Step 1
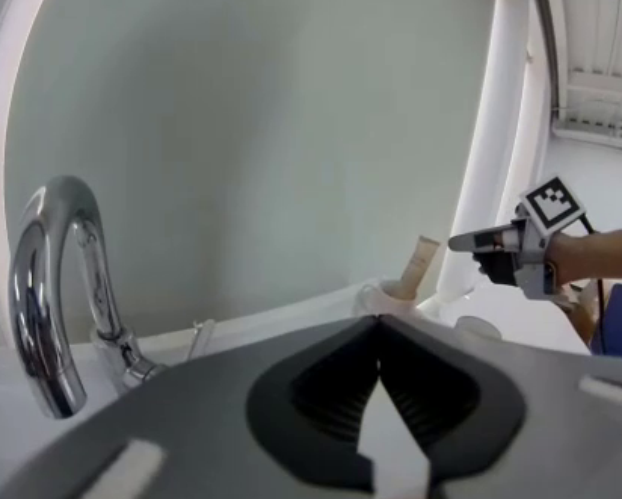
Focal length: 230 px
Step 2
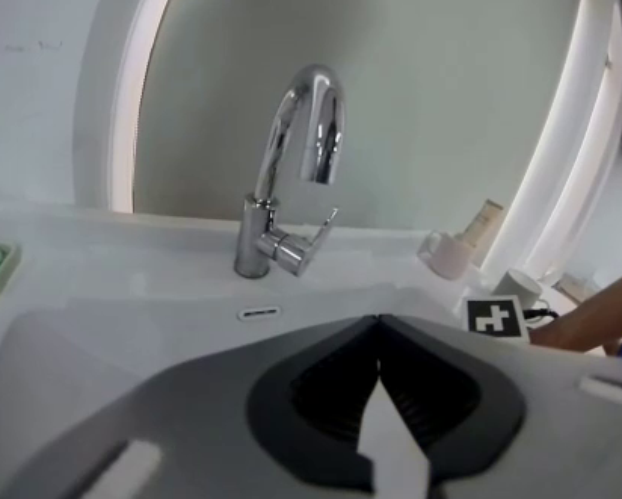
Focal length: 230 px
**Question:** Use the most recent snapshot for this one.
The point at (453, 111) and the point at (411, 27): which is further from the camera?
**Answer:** The farther one is the point at (453, 111).

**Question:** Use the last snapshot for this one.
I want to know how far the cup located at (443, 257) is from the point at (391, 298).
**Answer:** 17.1 cm

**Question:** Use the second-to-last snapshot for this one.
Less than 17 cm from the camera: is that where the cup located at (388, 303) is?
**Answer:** No.

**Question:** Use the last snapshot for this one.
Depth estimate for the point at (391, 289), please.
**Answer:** The point at (391, 289) sits about 39.1 cm away.

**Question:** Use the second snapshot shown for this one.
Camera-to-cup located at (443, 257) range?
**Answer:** Depth: 44.5 cm.

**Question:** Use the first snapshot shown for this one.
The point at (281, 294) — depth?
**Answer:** That's 56.7 cm.

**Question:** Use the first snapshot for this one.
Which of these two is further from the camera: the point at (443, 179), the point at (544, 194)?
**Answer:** It's the point at (443, 179).

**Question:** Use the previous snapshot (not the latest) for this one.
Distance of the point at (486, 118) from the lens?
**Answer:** 84.7 cm, roughly.

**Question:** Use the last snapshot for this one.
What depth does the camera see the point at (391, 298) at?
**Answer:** Around 38.6 cm.

